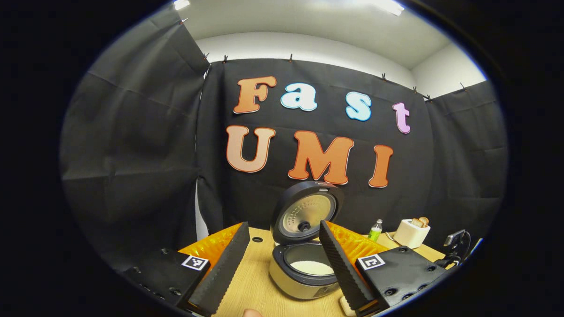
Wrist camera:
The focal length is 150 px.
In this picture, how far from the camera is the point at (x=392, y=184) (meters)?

roughly 0.784 meters

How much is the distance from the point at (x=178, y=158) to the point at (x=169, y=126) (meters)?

roughly 0.233 meters

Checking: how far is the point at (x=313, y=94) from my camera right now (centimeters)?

roughly 88.0 centimeters

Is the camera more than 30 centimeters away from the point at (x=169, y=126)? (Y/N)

Y

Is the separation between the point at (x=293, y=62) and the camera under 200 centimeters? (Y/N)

Y

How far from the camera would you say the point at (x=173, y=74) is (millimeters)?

roughly 567 millimeters

